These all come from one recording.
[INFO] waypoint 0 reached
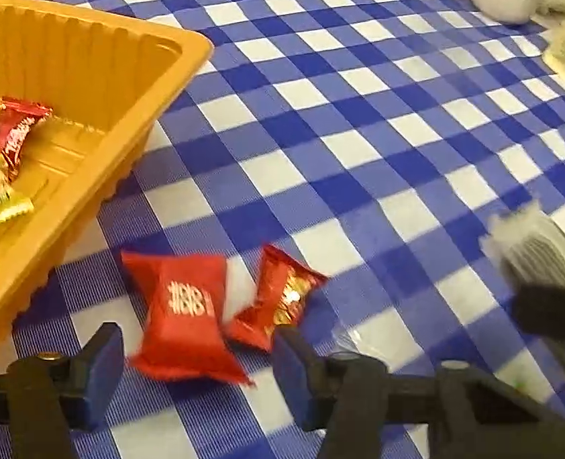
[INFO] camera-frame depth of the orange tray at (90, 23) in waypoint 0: 237mm
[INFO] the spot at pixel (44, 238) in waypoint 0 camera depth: 149mm
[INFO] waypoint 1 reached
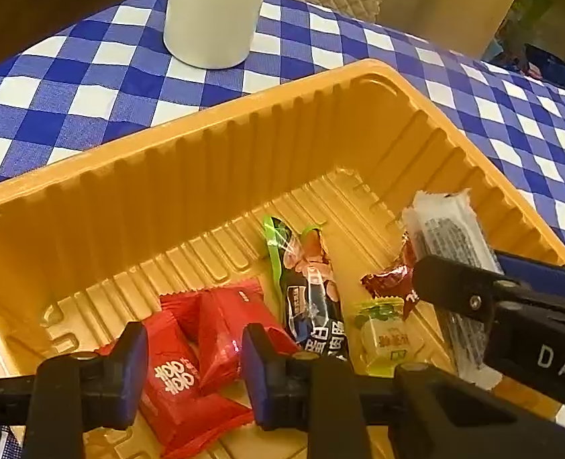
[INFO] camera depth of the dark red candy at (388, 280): 272mm
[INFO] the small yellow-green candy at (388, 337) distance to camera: 249mm
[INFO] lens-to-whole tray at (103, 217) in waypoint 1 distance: 213mm
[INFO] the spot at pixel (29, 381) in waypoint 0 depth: 83mm
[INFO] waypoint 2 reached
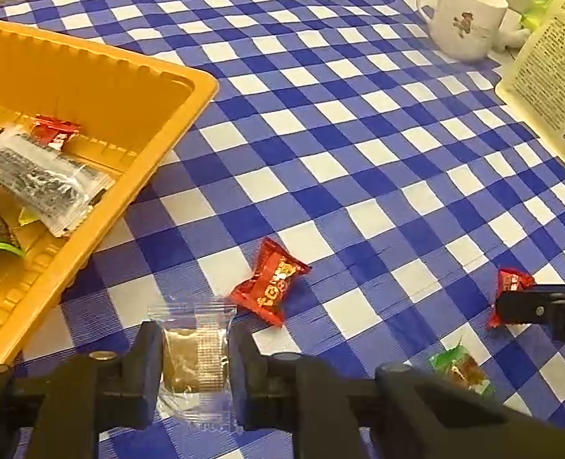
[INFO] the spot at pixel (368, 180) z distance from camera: 368mm
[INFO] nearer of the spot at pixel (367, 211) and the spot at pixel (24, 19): The spot at pixel (367, 211)
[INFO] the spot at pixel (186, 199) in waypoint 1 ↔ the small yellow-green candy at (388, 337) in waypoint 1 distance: 124mm
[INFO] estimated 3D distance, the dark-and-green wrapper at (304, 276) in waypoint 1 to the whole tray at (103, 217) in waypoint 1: 99mm
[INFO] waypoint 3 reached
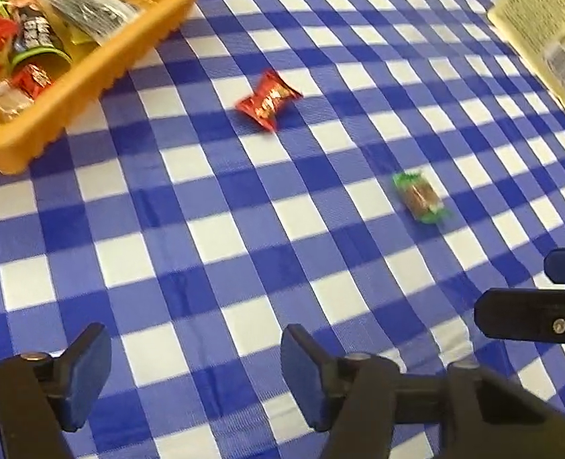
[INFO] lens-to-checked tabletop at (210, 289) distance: 267mm
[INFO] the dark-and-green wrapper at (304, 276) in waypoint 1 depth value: 242mm
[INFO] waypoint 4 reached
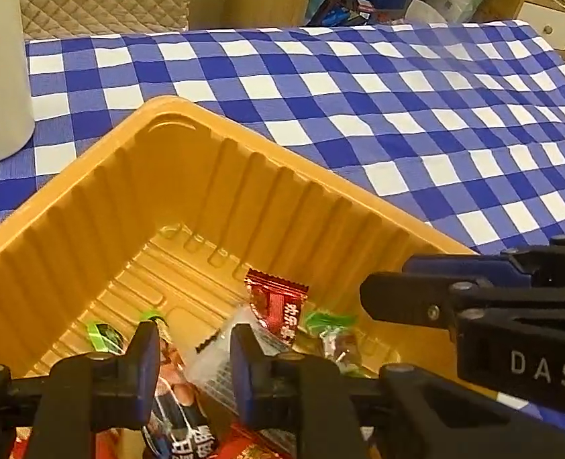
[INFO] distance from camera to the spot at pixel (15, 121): 275mm
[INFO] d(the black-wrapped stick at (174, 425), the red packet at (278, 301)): 86mm
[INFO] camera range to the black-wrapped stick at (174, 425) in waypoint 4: 190mm
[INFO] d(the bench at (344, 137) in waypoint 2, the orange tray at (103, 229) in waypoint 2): 242mm
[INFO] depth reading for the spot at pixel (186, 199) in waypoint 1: 245mm
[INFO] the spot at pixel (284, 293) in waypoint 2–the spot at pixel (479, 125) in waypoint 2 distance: 301mm
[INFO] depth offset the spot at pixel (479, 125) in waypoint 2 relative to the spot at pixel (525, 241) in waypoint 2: 97mm
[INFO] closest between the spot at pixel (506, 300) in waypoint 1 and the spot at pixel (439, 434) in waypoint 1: The spot at pixel (439, 434) in waypoint 1
